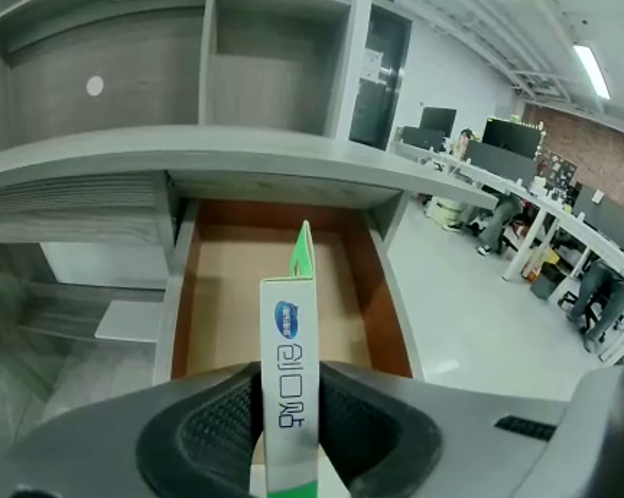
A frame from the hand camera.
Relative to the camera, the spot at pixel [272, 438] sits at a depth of 8.4 cm.
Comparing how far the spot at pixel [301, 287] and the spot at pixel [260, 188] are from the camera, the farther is the spot at pixel [260, 188].
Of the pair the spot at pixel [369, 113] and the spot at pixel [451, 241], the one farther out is the spot at pixel [369, 113].
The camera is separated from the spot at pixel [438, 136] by 234.0 cm.
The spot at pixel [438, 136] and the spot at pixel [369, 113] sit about 109.4 cm from each other.
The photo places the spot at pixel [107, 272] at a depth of 45.3 cm.
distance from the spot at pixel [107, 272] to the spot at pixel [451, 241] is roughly 256.8 cm
